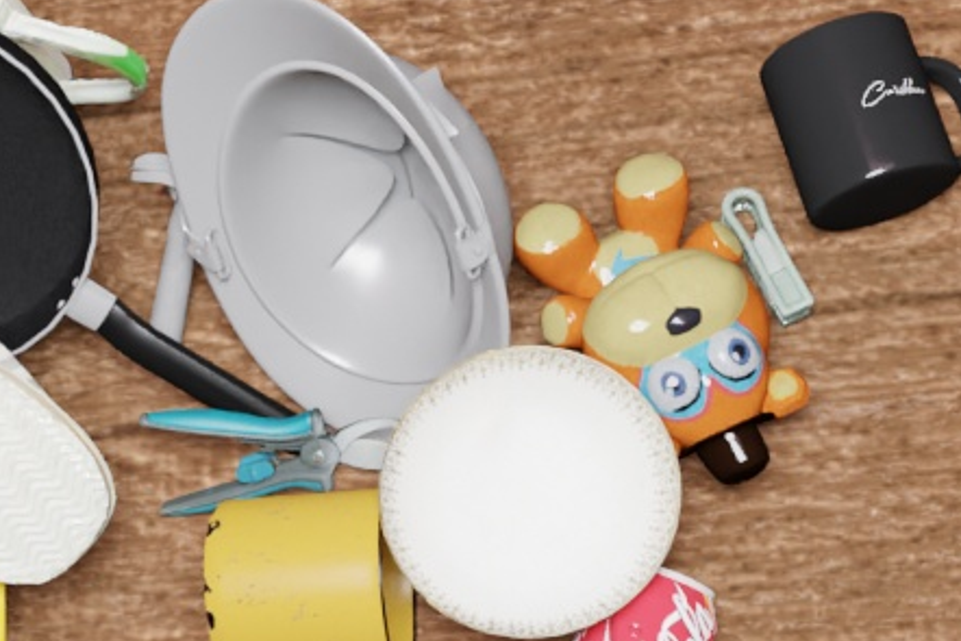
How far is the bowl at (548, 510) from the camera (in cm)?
99.7
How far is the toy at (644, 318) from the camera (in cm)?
102.8
